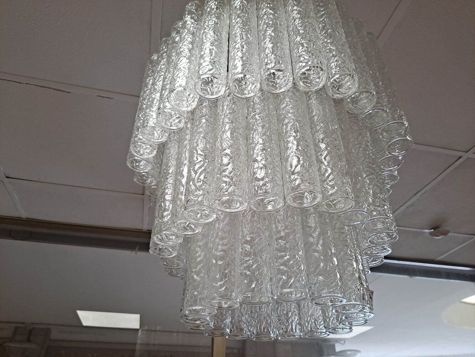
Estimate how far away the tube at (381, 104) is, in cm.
70.8
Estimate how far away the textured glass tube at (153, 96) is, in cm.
74.3
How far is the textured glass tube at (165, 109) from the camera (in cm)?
74.0
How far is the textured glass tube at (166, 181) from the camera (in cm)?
67.4
